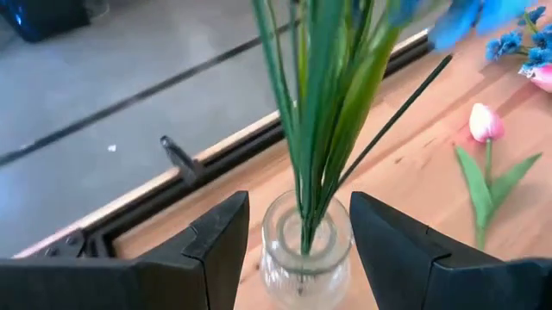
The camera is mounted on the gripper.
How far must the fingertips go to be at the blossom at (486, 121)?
32.2 centimeters.

